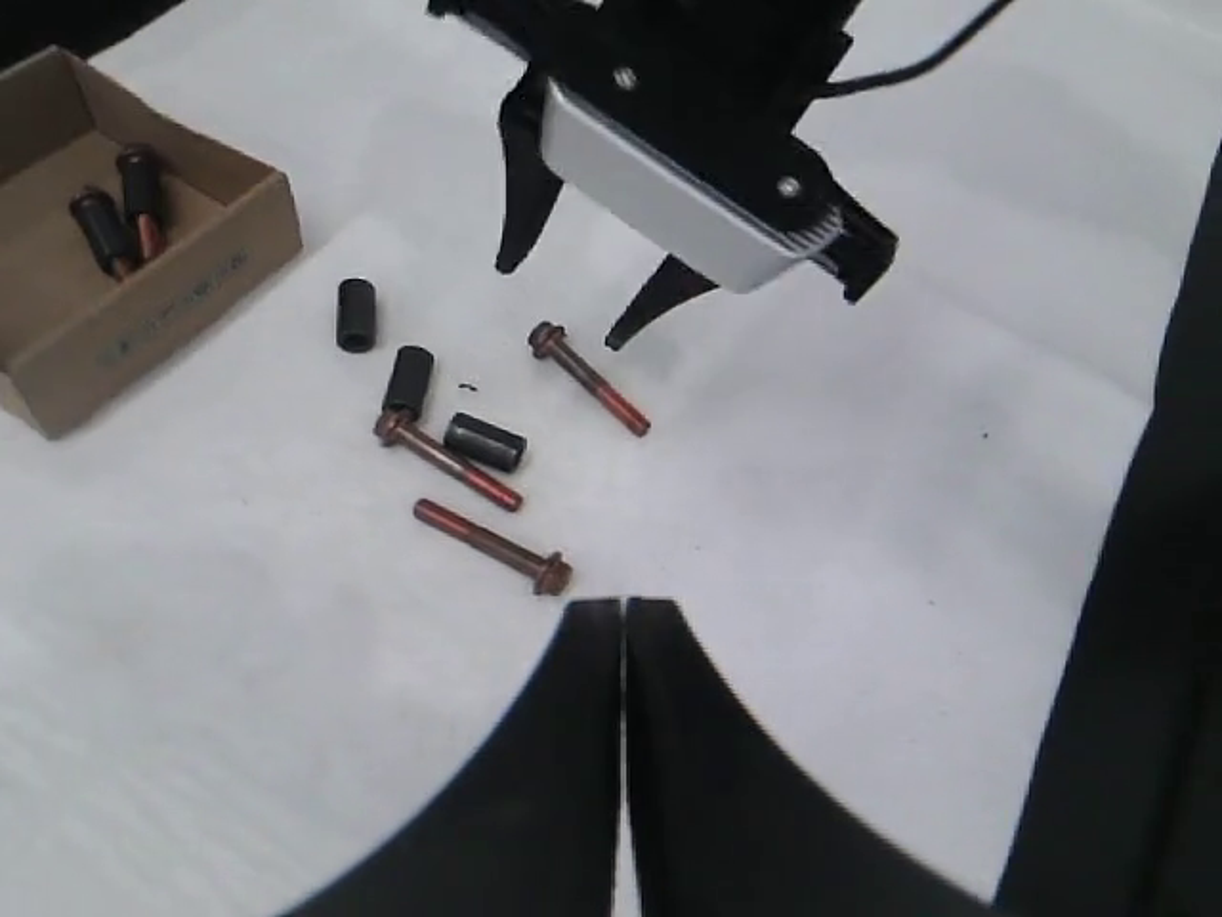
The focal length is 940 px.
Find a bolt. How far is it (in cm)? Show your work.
Position in the image: (589, 375)
Edges: (534, 331), (648, 420)
Apparent span = sqrt((648 - 534)^2 + (420 - 331)^2) = 145 px
Physical span: about 7.0 cm
Distance = focal length * physical span / apparent span = 940 * 7.0 / 145 = 45.4 cm
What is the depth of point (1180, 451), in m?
0.48
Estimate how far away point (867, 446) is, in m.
0.45
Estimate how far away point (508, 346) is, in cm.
45.9
